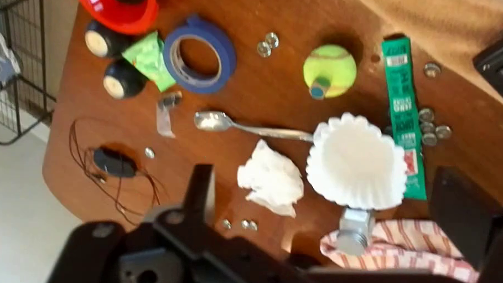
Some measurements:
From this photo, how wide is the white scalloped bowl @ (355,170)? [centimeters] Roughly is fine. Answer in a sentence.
The white scalloped bowl @ (355,170) measures 13cm across.
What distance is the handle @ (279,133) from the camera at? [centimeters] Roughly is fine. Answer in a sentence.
The handle @ (279,133) is at a depth of 64cm.
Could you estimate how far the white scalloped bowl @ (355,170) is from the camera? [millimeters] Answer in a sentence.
The white scalloped bowl @ (355,170) lies at roughly 617mm from the camera.
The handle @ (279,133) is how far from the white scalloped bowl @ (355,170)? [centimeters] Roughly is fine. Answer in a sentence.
As the crow flies, the white scalloped bowl @ (355,170) to the handle @ (279,133) is 13cm.
